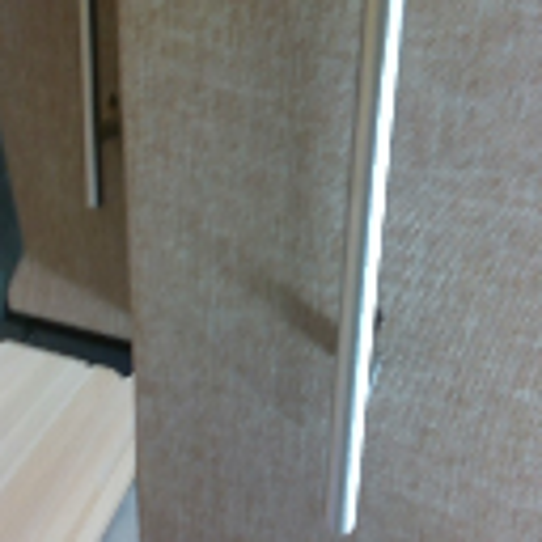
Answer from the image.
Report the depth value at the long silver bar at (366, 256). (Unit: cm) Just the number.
16.1
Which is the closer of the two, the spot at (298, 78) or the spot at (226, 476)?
spot at (298, 78)
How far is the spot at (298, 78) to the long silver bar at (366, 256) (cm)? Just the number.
5.7
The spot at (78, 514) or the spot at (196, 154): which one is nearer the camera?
spot at (196, 154)
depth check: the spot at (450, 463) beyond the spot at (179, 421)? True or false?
False
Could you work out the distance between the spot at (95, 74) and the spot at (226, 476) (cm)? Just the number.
23.0
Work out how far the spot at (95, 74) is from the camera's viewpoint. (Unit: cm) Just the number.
35.7
